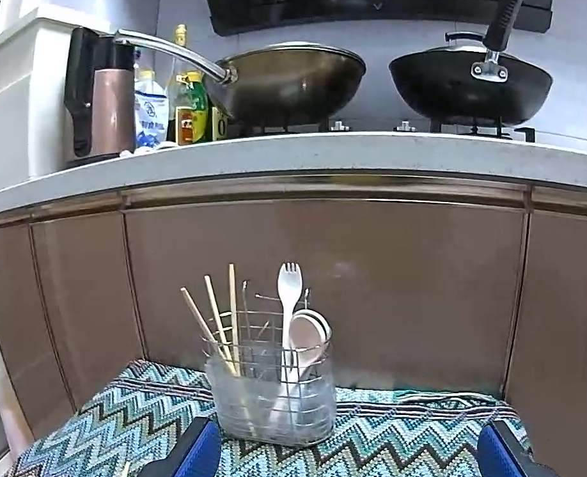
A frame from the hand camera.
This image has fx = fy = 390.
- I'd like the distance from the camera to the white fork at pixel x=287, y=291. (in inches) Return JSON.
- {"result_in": 17}
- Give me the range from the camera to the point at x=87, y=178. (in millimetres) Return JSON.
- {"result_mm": 571}
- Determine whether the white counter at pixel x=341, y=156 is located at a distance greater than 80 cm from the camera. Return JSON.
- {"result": false}
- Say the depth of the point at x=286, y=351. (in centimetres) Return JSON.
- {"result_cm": 43}
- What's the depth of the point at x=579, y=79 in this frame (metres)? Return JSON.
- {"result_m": 0.80}
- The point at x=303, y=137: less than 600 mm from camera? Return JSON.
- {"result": true}
